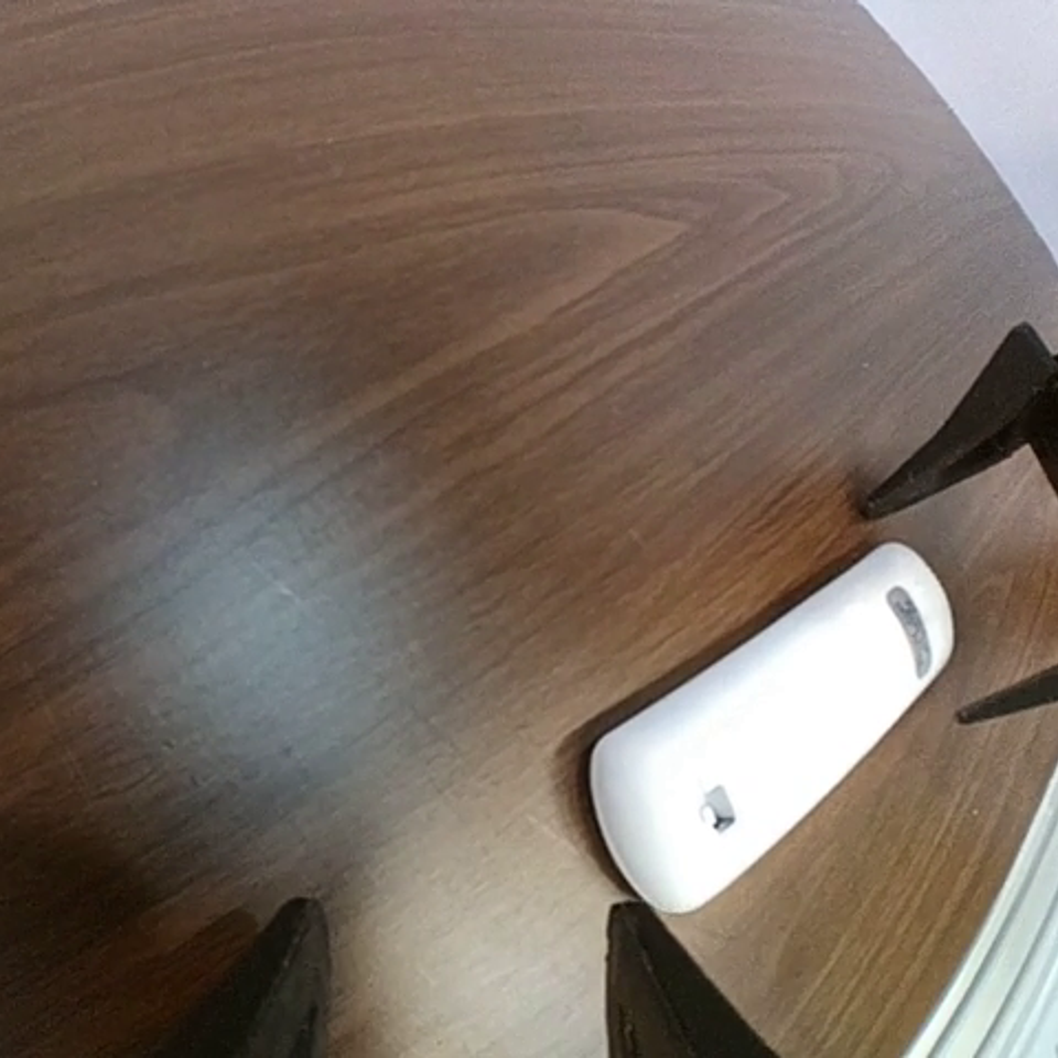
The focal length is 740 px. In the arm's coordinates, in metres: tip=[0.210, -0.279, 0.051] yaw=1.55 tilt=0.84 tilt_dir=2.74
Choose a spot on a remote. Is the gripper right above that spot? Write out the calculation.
Remote: pixel (713, 772)
Spot straight below the gripper: (376, 895)
Offset right in the image ≈ 0.065 m
Offset up in the image ≈ 0.024 m
Image right, in the arm's axes = (cos(yaw), sin(yaw)) = (cos(1.55), sin(1.55)) = (0.021, 1.000)
Image up, in the arm's axes = (-sin(yaw), cos(yaw)) = (-1.000, 0.021)
Move = offset right · image right + offset up · image up = 0.065 · (0.021, 1.000) + 0.024 · (-1.000, 0.021) = (-0.023, 0.066) m
Target = tip + move = (0.210, -0.279) + (-0.023, 0.066) = (0.187, -0.213) m
Length of the move = √((-0.023)² + 0.066²) = 0.070 m
Lined up (within 0.02 m)? 0.070 ≥ 0.02, so no
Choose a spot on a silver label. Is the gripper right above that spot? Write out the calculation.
Silver label: pixel (898, 600)
Spot straight below the gripper: (376, 895)
Offset right in the image ≈ 0.143 m
Offset up in the image ≈ 0.069 m
Image right, in the arm's axes = (cos(yaw), sin(yaw)) = (cos(1.55), sin(1.55)) = (0.021, 1.000)
Image up, in the arm's axes = (-sin(yaw), cos(yaw)) = (-1.000, 0.021)
Move = offset right · image right + offset up · image up = 0.143 · (0.021, 1.000) + 0.069 · (-1.000, 0.021) = (-0.066, 0.144) m
Target = tip + move = (0.210, -0.279) + (-0.066, 0.144) = (0.144, -0.135) m
Length of the move = √((-0.066)² + 0.144²) = 0.158 m
Lined up (within 0.02 m)? 0.158 ≥ 0.02, so no
